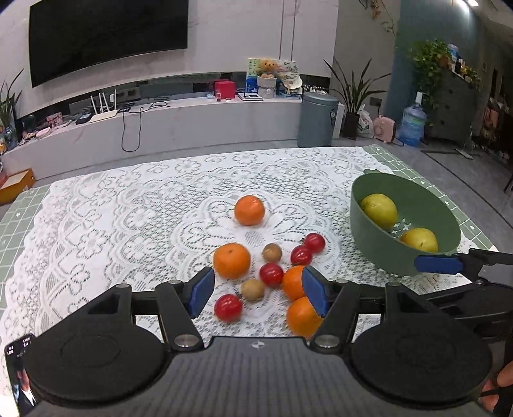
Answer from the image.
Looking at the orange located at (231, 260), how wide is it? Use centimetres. 4.7 centimetres
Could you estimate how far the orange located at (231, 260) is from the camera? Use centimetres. 28.2 centimetres
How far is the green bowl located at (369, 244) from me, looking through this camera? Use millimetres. 295 millimetres
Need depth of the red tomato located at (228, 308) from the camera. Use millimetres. 241 millimetres
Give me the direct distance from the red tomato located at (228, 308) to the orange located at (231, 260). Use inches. 2.4 inches
